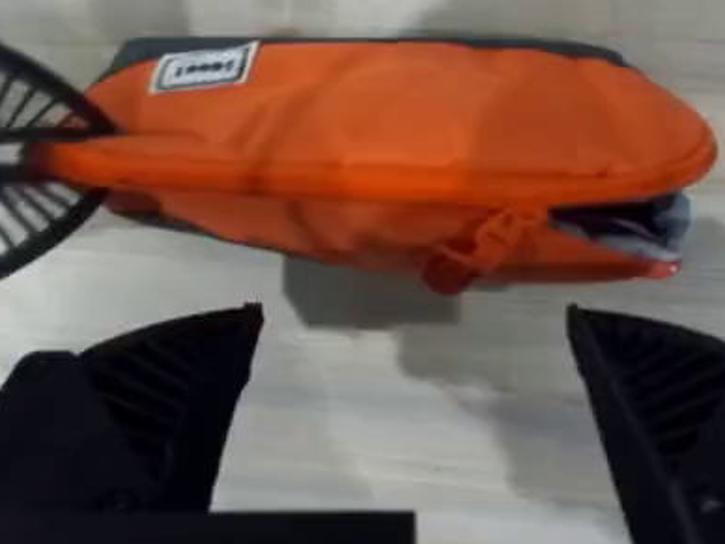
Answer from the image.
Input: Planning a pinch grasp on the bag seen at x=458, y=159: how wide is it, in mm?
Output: It's about 79mm across.
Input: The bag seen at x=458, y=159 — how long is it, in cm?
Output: Somewhere around 20cm.
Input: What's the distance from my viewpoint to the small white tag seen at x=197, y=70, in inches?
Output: Roughly 9in.
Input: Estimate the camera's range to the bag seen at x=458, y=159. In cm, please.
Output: The camera is 19cm from the bag seen at x=458, y=159.
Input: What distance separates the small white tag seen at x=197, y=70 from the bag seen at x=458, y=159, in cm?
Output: Around 11cm.
